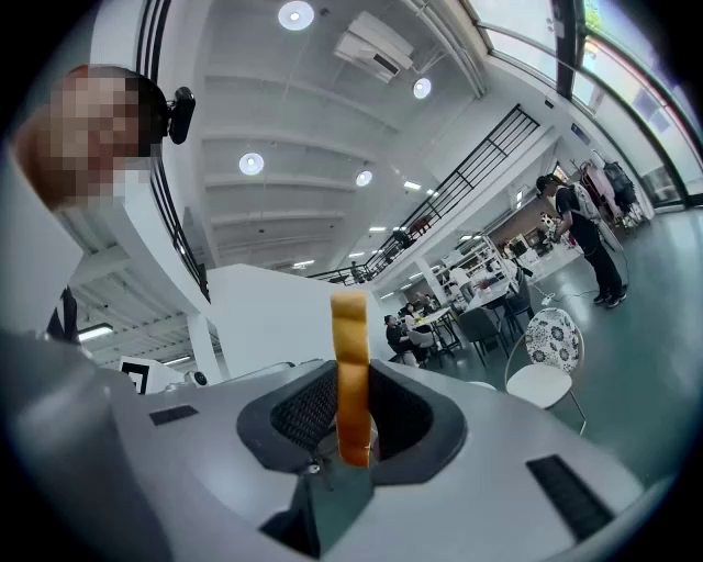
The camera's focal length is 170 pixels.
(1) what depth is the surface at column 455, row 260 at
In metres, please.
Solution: 4.328 metres
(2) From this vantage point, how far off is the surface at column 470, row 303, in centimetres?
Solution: 226.0 centimetres
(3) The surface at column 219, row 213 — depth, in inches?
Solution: 164.4 inches
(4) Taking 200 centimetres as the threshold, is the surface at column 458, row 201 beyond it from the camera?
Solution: yes
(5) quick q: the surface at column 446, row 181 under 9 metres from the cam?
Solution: yes
